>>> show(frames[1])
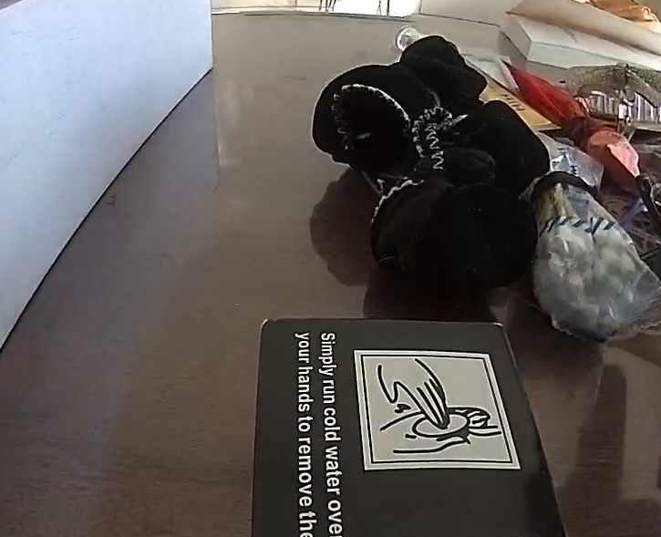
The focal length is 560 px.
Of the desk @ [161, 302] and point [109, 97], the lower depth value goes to the desk @ [161, 302].
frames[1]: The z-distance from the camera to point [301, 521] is 9 centimetres.
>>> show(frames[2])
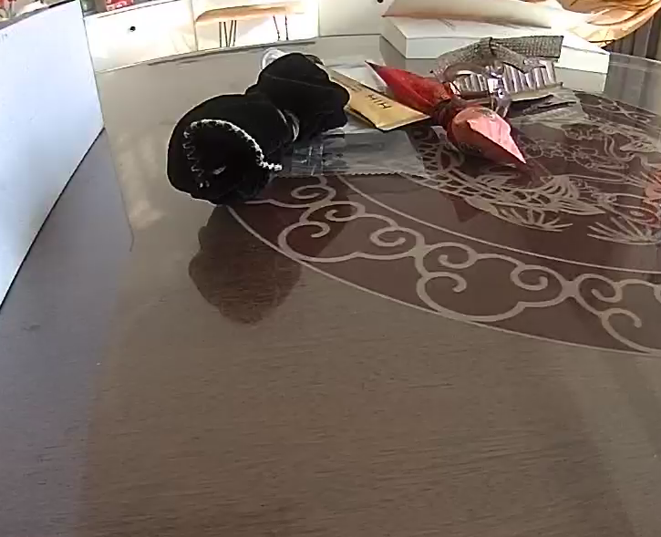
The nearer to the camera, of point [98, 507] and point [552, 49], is point [98, 507].
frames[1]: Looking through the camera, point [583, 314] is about 16 centimetres away.
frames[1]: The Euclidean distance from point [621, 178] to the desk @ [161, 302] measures 23 centimetres.
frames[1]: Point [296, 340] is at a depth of 12 centimetres.
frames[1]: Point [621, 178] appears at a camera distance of 27 centimetres.
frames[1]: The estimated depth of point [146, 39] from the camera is 27 centimetres.
